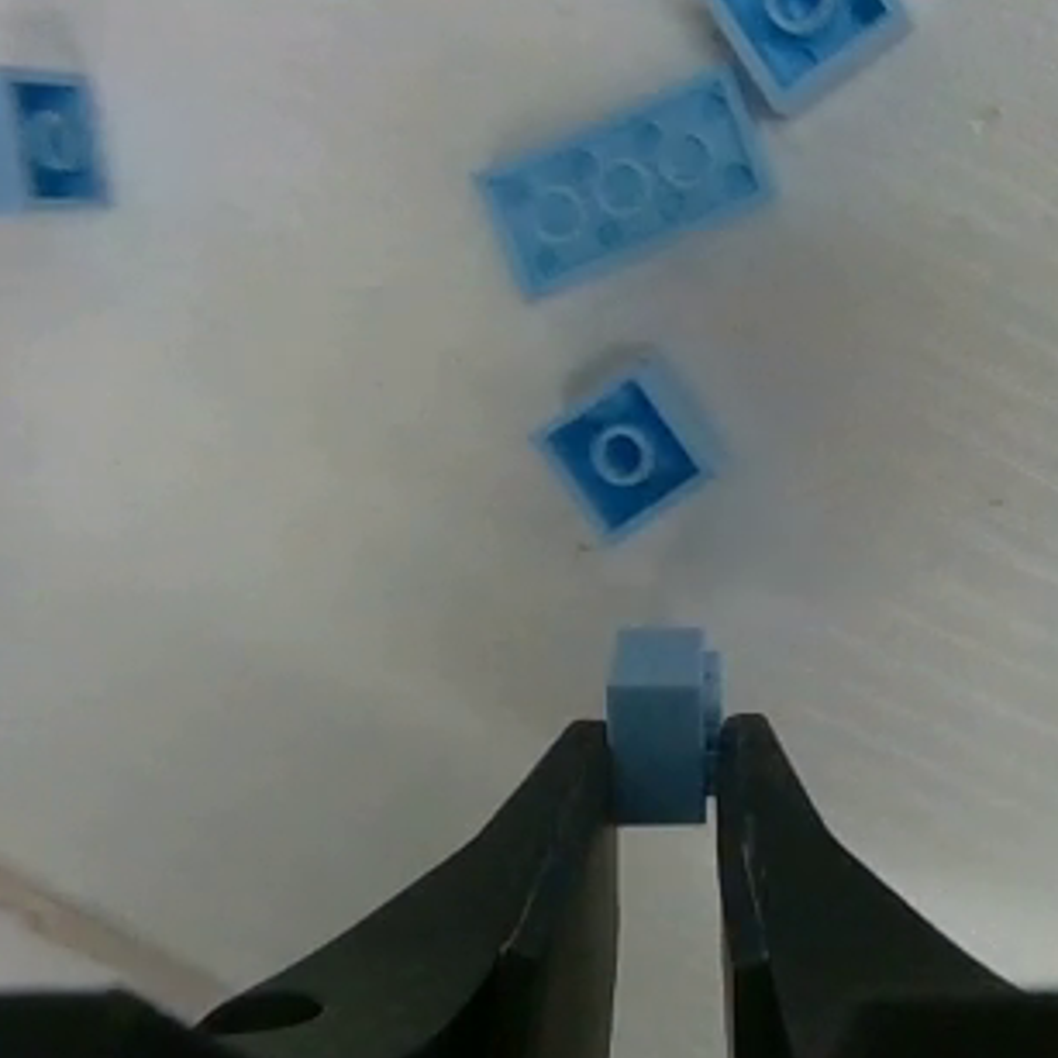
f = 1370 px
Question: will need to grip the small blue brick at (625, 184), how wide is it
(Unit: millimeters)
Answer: ~14mm.

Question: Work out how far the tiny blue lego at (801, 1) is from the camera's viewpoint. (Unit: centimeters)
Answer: ~13cm.

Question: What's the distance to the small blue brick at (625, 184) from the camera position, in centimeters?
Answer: ~15cm.

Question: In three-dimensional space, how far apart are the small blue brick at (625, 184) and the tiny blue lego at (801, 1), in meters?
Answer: ~0.03m.

